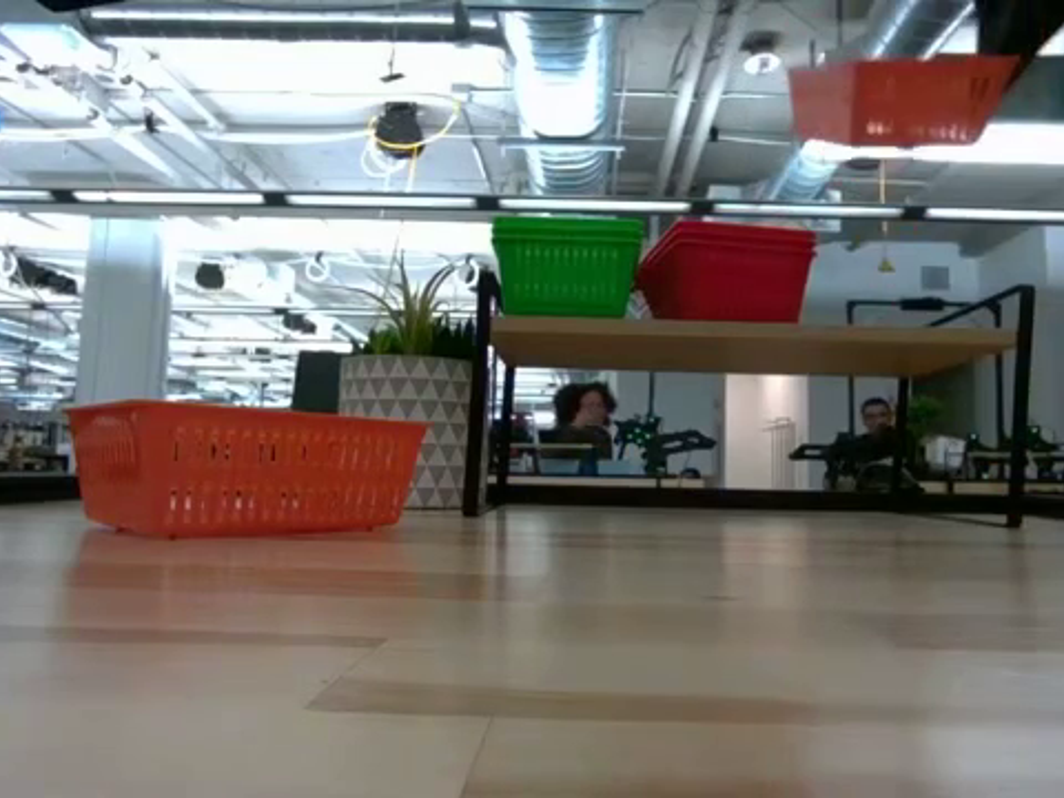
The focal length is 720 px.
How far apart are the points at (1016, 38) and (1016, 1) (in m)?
0.02
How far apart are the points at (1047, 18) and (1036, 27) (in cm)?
0.8
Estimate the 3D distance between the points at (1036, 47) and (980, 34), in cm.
3.6
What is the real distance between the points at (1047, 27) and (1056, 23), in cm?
0.5
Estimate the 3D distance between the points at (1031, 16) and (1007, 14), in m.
0.03
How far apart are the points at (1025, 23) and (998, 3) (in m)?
0.03
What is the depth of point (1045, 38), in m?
0.46
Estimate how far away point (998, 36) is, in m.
0.46
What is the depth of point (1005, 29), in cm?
45.8
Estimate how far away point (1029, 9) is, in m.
0.45
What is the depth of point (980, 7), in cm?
47.9
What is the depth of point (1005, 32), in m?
0.46
